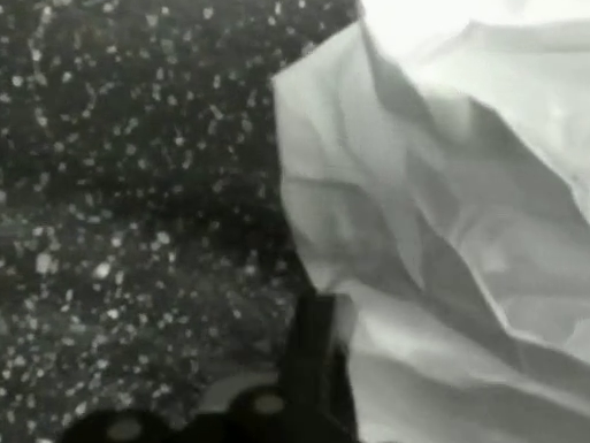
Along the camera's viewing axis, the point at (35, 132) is 171 mm out.
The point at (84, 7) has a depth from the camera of 163 mm.
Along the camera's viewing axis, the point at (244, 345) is 178 mm out.
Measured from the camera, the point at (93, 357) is 182 mm away.
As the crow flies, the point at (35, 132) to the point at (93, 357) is 48 mm.
